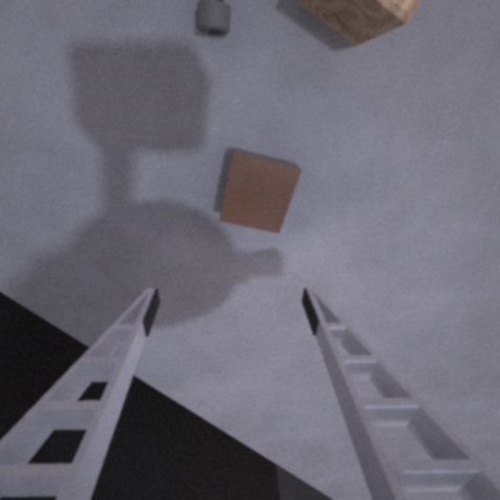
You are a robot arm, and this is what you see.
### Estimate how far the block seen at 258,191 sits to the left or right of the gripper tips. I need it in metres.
right: 0.013

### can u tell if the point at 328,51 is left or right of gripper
right

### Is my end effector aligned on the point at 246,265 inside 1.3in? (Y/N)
Y.

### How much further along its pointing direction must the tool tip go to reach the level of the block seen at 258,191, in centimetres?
2.7

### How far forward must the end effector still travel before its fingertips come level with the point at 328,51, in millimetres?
43

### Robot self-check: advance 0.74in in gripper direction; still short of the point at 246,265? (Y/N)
Y.

